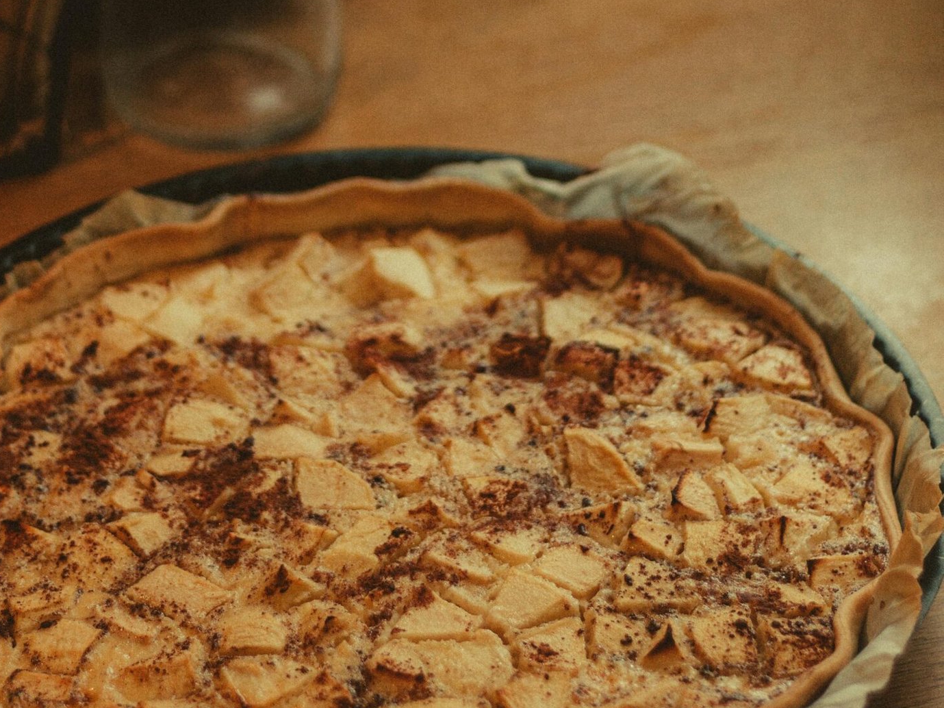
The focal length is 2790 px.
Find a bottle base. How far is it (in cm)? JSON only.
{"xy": [217, 92], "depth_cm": 98.0}
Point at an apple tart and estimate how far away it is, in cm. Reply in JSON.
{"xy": [380, 517], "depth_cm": 77.6}
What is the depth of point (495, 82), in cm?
98.9
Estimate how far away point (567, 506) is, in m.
0.780
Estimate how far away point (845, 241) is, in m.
0.908
